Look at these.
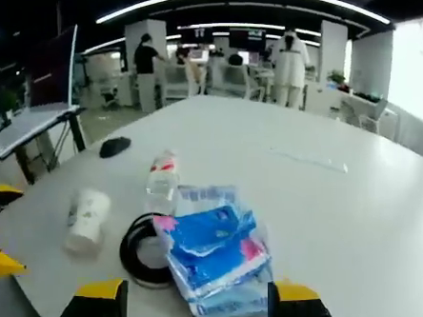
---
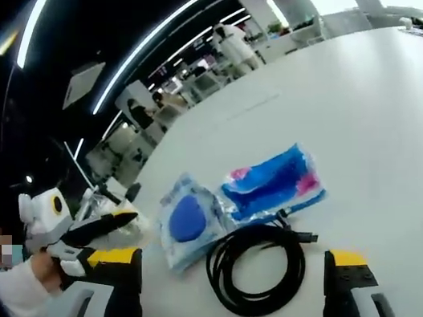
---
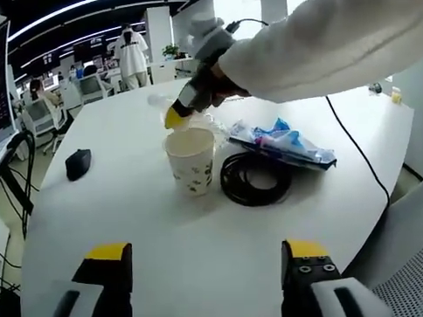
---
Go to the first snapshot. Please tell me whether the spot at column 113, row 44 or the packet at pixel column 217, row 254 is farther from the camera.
The spot at column 113, row 44.
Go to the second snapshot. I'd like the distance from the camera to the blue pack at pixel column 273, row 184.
Roughly 211 mm.
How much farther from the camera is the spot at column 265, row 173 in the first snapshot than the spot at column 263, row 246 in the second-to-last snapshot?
264 mm.
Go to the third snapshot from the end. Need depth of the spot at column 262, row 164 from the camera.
Roughly 473 mm.
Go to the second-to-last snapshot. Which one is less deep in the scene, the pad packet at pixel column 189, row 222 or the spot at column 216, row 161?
The pad packet at pixel column 189, row 222.
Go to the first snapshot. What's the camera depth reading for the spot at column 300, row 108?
Roughly 2890 mm.
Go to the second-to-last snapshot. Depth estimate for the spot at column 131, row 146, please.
Roughly 4412 mm.
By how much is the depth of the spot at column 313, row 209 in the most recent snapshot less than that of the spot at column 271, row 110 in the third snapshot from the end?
692 mm.
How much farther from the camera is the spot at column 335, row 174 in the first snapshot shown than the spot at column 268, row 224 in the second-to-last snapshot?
258 mm.
